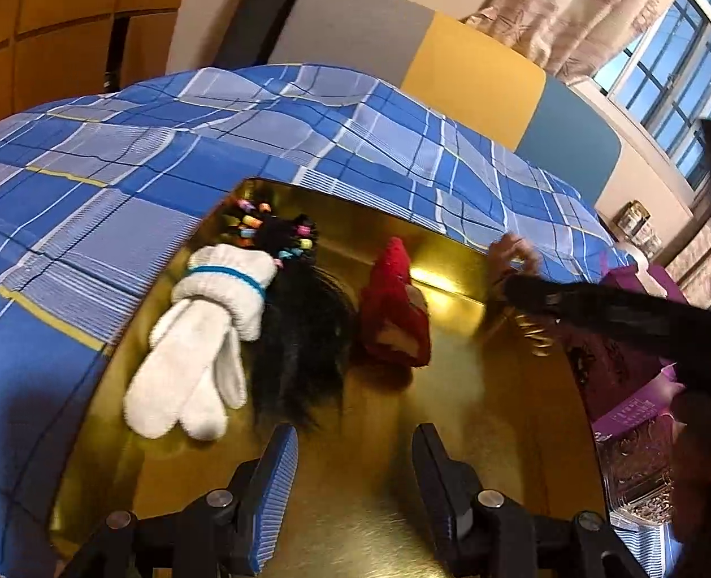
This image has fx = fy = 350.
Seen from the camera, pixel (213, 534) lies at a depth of 5.7 centimeters.
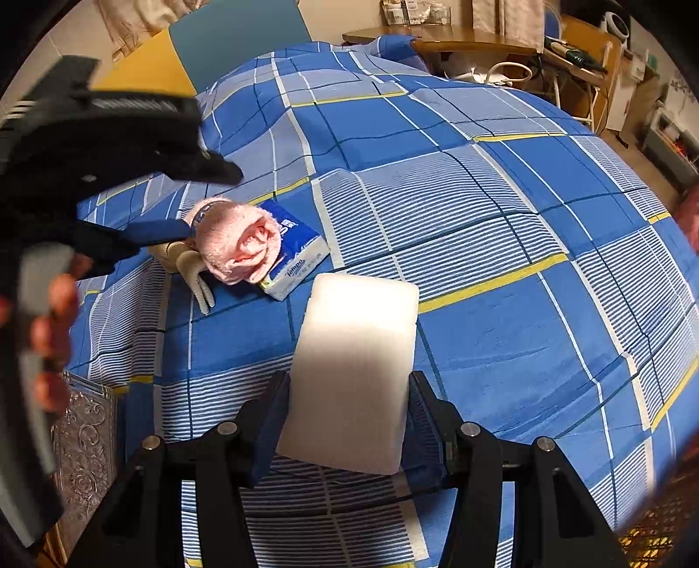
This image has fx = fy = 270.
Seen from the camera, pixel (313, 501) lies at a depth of 12.1 centimeters.
